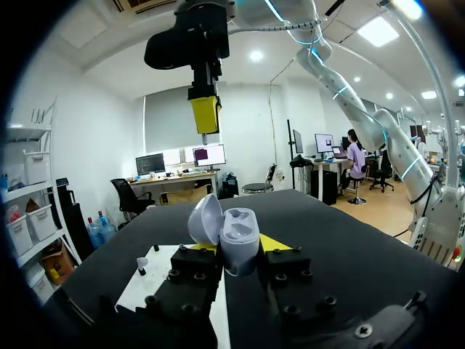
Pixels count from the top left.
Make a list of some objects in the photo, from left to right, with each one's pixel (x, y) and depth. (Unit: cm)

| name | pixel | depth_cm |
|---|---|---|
| black office chair | [129, 202] | 172.2 |
| computer monitor | [155, 163] | 252.4 |
| wooden desk | [211, 176] | 214.0 |
| computer monitor | [213, 155] | 258.5 |
| black office chair | [267, 187] | 168.8 |
| computer monitor | [298, 146] | 230.2 |
| computer monitor | [325, 142] | 246.1 |
| laptop | [338, 152] | 244.6 |
| computer monitor | [346, 143] | 269.1 |
| black office chair | [357, 200] | 186.6 |

